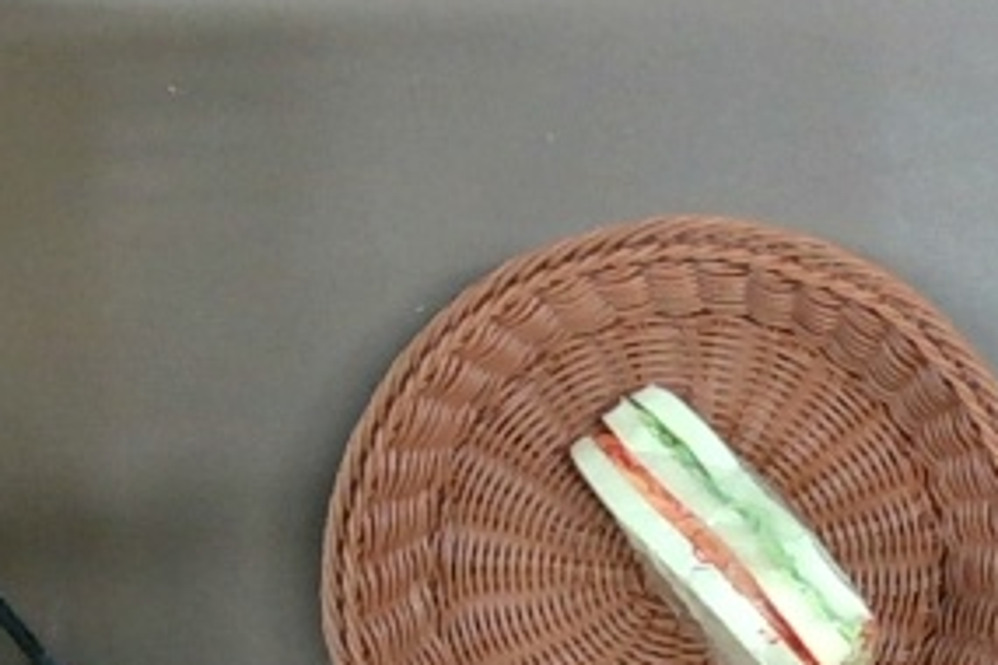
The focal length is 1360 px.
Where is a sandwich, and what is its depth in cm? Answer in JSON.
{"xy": [754, 579], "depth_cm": 49.5}
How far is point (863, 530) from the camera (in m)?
0.581
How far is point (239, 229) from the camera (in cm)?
57.4
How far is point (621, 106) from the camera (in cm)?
56.9
